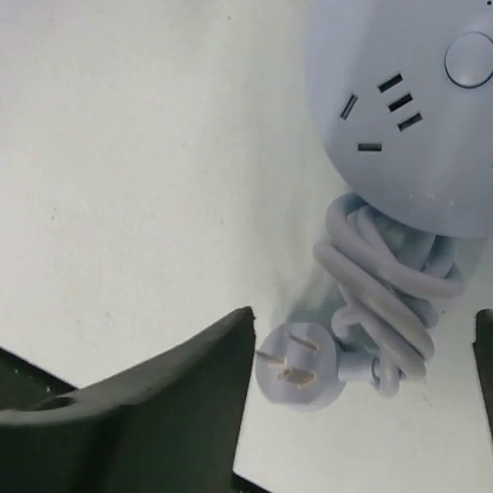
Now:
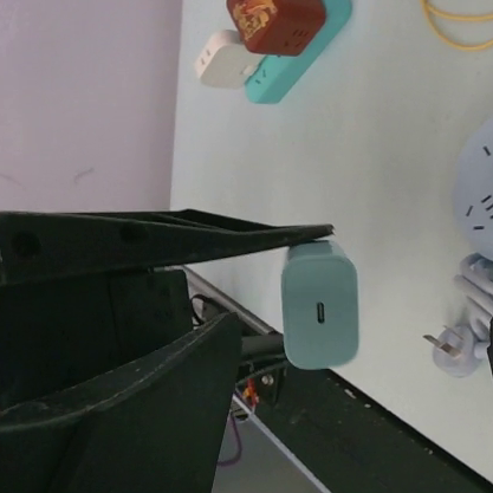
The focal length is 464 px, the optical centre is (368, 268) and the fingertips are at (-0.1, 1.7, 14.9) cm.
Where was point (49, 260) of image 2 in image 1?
out of view
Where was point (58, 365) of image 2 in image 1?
out of view
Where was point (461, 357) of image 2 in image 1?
[314, 383]
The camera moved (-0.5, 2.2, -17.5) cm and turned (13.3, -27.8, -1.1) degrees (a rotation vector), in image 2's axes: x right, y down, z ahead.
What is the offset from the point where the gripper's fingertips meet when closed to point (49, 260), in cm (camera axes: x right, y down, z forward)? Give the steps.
Match in image 1: out of view, so can't triangulate
Depth ≈ 14.9 cm
Right of the camera ≈ -10.4 cm
Down from the camera ≈ -0.2 cm
From the fingertips = (right, down, depth) - fingertips = (-10.4, -0.2, 14.9) - (-0.1, 1.7, 14.9) = (-10.3, -1.9, 0.0) cm
Between the fingers? no
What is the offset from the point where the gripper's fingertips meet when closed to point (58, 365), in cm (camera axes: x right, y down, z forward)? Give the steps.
Match in image 1: out of view, so can't triangulate
Depth ≈ 16.4 cm
Right of the camera ≈ -11.1 cm
Down from the camera ≈ 3.5 cm
From the fingertips = (right, down, depth) - fingertips = (-11.1, 3.5, 16.4) - (-0.1, 1.7, 14.9) = (-11.0, 1.8, 1.5) cm
Between the fingers? no
